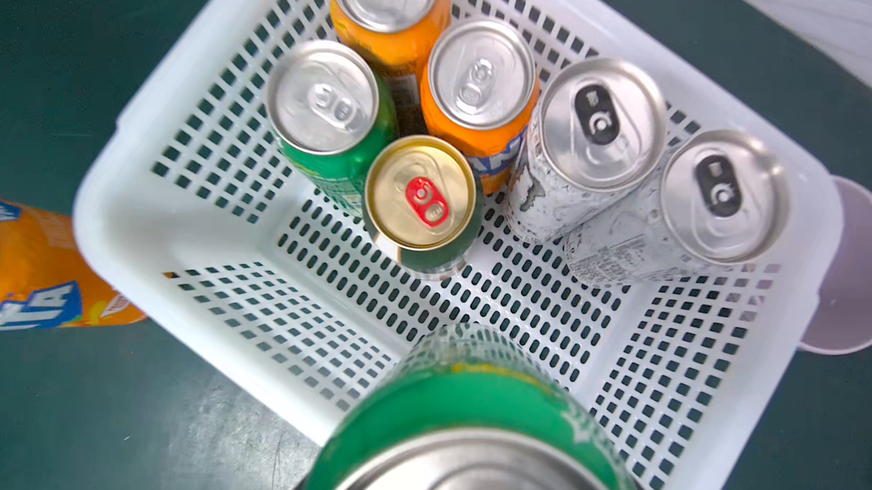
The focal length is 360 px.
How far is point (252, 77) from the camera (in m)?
0.209
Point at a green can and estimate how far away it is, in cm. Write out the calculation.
Pixel: (330, 109)
Endpoints: (294, 165), (375, 75)
Size in the image = √((375 − 294)² + (165 − 75)²) = 121 px
True size ≈ 5.7 cm
Distance from the camera = focal length × true size ÷ size in the image = 360 × 5.7 ÷ 121 = 17.0 cm
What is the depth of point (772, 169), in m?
0.144
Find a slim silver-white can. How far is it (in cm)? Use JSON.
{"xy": [705, 215], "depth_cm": 14.6}
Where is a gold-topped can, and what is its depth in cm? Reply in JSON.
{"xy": [422, 188], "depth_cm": 17.1}
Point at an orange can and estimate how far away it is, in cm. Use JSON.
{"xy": [44, 290], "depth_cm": 19.0}
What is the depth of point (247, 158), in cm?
23.7
